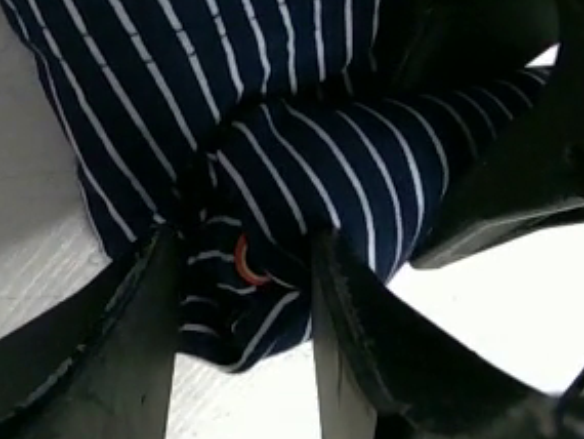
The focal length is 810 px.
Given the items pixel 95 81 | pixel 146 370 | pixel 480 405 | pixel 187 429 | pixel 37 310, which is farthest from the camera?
pixel 187 429

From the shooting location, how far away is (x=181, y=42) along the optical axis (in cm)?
13.3

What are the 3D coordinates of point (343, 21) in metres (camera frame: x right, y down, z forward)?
(0.009, -0.037, 0.147)

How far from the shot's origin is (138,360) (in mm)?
101

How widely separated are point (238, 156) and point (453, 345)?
2.47 inches

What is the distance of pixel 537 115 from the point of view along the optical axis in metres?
0.122

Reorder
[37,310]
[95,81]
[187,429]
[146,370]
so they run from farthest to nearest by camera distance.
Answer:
[187,429], [37,310], [95,81], [146,370]

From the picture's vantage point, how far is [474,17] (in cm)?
14.7

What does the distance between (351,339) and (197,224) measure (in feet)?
0.212

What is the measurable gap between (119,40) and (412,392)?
0.081 metres

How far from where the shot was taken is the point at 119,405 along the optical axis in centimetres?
8.9

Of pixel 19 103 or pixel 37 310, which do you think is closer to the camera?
pixel 19 103

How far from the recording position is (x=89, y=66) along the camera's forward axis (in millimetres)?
133

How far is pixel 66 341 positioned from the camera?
92mm

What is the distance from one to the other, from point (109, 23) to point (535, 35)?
0.087 metres

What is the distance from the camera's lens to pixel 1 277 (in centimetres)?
15.7

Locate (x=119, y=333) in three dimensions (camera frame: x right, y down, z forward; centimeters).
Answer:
(-2.0, 1.3, 9.5)

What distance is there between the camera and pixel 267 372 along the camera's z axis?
216 mm

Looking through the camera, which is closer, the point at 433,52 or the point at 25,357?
the point at 25,357

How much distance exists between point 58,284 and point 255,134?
2.15 inches

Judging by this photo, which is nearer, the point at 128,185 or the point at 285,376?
the point at 128,185

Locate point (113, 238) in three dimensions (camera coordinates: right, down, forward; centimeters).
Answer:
(-3.4, 0.4, 15.5)

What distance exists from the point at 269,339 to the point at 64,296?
47 mm
